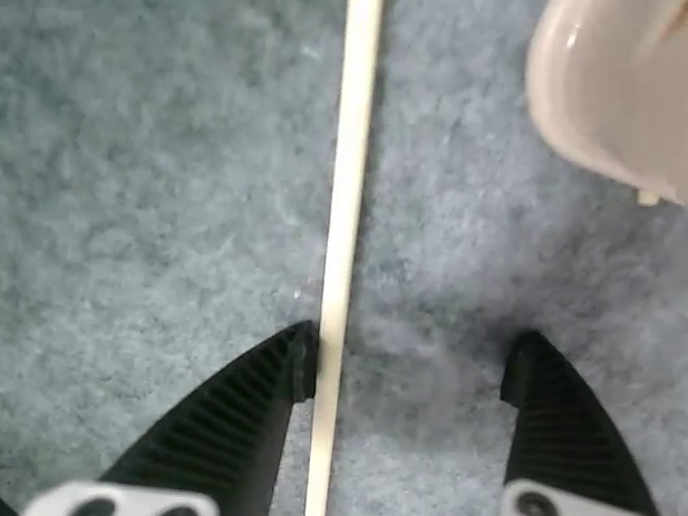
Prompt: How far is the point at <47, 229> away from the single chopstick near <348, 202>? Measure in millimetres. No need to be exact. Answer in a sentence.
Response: The distance separating the point at <47, 229> and the single chopstick near <348, 202> is roughly 71 mm.

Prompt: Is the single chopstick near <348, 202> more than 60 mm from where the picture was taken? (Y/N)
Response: Y

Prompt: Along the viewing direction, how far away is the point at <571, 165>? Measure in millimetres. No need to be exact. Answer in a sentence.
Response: The range from the camera to the point at <571, 165> is 108 mm.

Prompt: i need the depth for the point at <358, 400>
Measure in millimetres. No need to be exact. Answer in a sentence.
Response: Looking through the camera, the point at <358, 400> is about 136 mm away.

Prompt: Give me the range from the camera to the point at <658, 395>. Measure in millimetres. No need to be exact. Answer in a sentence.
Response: The depth of the point at <658, 395> is 126 mm.

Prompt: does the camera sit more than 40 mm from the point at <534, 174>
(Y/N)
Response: Y

